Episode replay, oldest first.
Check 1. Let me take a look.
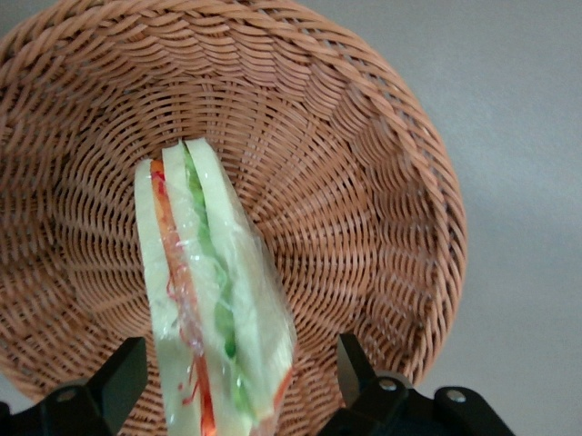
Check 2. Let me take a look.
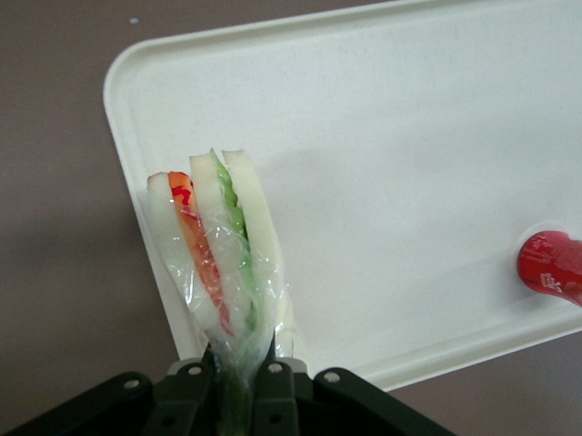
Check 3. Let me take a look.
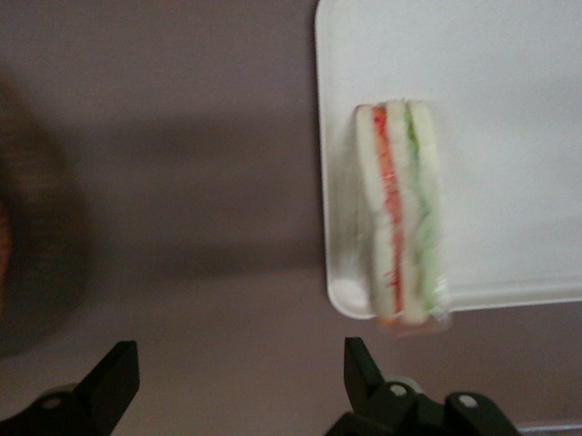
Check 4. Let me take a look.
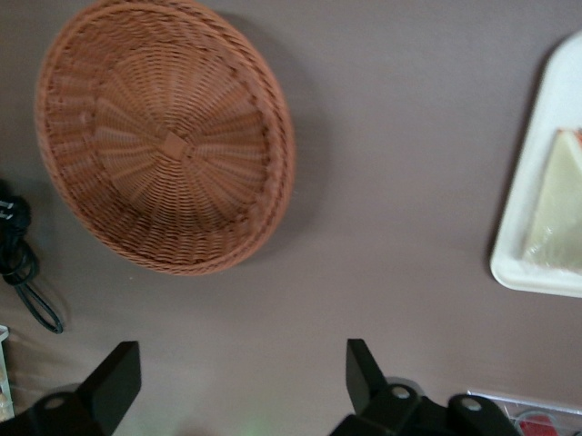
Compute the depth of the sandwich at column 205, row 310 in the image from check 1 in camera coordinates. about 153 mm
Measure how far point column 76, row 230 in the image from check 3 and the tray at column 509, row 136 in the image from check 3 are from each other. about 356 mm
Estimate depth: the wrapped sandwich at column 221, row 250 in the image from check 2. about 131 mm
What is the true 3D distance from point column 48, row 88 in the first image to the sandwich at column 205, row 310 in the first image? about 141 mm
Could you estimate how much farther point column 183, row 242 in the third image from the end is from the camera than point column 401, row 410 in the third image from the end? about 37 mm
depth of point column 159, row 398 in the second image about 102 mm
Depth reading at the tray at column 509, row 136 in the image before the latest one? about 274 mm
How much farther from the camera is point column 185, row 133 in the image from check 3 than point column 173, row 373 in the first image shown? 120 mm
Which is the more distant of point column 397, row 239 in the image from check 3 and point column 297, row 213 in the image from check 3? point column 297, row 213 in the image from check 3
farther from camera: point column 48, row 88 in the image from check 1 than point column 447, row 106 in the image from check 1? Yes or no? no
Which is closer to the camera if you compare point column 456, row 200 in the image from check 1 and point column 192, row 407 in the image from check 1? point column 192, row 407 in the image from check 1
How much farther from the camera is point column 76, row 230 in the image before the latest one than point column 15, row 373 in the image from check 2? 60 mm
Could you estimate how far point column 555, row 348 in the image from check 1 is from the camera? about 270 mm
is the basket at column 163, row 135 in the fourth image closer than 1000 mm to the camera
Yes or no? yes
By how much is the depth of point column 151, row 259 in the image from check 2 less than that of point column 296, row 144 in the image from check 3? 38 mm
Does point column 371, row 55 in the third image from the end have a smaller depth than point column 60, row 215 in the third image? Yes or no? yes
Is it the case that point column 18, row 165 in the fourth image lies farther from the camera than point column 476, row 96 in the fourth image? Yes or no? yes
